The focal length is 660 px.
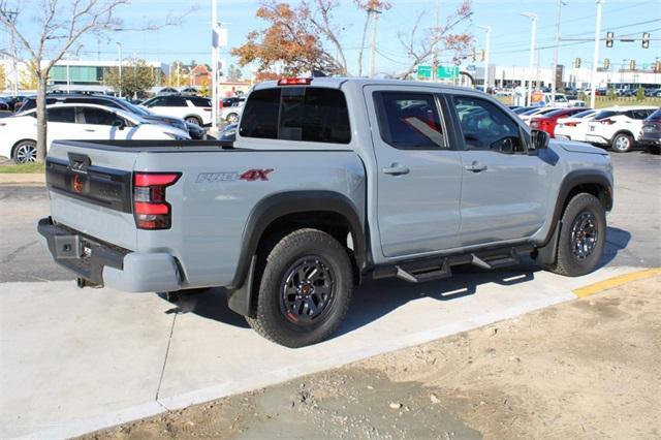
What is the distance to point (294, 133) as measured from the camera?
5543 millimetres

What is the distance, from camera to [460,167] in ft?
18.0

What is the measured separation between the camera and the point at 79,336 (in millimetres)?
4934

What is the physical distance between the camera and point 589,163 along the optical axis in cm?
669

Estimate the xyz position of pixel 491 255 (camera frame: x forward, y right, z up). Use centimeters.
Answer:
(593, 144, -32)

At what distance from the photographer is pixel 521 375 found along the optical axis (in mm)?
4422

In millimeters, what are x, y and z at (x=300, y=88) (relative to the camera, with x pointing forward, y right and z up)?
(5469, -252, 1091)

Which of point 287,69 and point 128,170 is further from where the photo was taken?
point 287,69

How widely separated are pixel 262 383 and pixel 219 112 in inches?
1044

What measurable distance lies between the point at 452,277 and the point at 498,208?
3.92ft

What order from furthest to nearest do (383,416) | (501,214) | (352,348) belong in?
(501,214) > (352,348) > (383,416)

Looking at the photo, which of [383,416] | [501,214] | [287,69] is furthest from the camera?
[287,69]

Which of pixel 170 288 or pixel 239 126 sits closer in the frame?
pixel 170 288

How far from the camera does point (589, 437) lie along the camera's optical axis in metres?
3.64

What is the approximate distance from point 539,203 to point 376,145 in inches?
84.5

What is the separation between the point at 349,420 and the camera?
12.5 ft

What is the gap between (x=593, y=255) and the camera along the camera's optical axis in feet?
23.0

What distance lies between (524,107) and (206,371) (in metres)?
38.7

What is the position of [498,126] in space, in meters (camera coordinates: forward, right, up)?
(6.06, 1.54, 0.86)

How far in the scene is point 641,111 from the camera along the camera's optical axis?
24.4 m

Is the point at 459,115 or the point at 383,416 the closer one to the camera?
the point at 383,416

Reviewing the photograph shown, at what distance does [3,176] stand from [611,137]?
20.4 metres

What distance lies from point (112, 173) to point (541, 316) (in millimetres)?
3692
